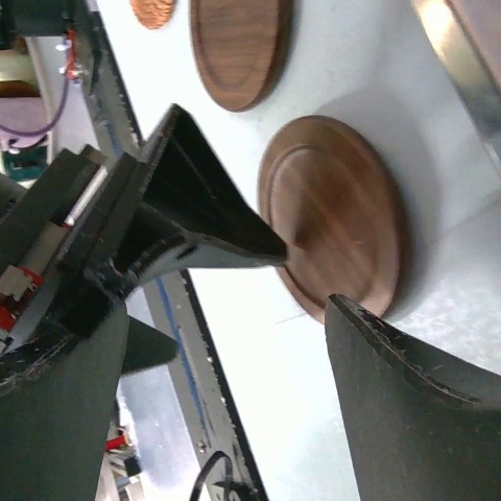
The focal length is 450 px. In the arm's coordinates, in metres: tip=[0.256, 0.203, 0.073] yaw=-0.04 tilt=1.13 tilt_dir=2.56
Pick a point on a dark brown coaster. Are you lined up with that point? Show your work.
Dark brown coaster: pixel (332, 209)
Spot straight below the gripper: (352, 269)
Error right in the image ~ -0.014 m
Error up in the image ~ 0.020 m
Image right, in the arm's axes = (cos(yaw), sin(yaw)) = (cos(-0.04), sin(-0.04)) = (0.999, -0.040)
Image up, in the arm's axes = (-sin(yaw), cos(yaw)) = (0.040, 0.999)
Move = error right * image right + error up * image up = -0.014 * (0.999, -0.040) + 0.020 * (0.040, 0.999) = (-0.013, 0.021) m
Goal = tip + move = (0.256, 0.203) + (-0.013, 0.021) = (0.243, 0.224) m
Length of the move = sqrt((-0.013)**2 + 0.021**2) = 0.025 m
Lined up (within 0.02 m)? 0.025 >= 0.02, so no
